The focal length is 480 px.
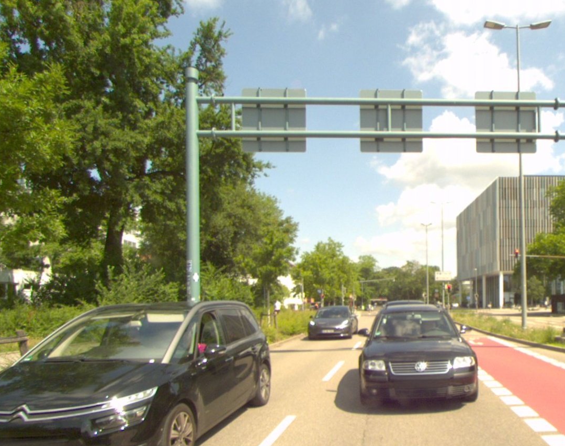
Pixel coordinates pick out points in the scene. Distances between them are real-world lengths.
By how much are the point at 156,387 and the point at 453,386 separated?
368 cm

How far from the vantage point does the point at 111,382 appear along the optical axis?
4577 mm

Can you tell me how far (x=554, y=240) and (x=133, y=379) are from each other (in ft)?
165

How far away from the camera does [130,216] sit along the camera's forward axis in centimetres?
2421

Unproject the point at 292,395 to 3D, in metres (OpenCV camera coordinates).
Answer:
(0.19, 3.13, 8.48)

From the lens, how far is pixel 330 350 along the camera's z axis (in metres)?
16.1

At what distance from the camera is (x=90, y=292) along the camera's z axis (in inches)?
989

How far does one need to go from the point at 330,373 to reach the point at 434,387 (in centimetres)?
549

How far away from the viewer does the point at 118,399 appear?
425 cm

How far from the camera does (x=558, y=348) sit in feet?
37.9

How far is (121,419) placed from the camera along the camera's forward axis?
3995 mm

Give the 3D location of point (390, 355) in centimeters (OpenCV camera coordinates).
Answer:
(143, 174, 600)

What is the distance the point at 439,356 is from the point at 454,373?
414mm

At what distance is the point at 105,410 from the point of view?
13.4 feet

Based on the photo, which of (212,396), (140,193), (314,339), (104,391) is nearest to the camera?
(104,391)

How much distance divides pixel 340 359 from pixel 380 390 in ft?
24.8

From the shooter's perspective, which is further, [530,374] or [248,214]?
[248,214]

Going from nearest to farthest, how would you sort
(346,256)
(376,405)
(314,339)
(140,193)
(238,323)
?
(376,405) → (238,323) → (314,339) → (140,193) → (346,256)

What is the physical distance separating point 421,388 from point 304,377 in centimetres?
525

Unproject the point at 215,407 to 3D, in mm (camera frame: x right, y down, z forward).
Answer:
(-722, 2078, 5381)

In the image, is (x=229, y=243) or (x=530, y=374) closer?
(x=530, y=374)

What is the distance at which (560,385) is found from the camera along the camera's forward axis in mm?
7326
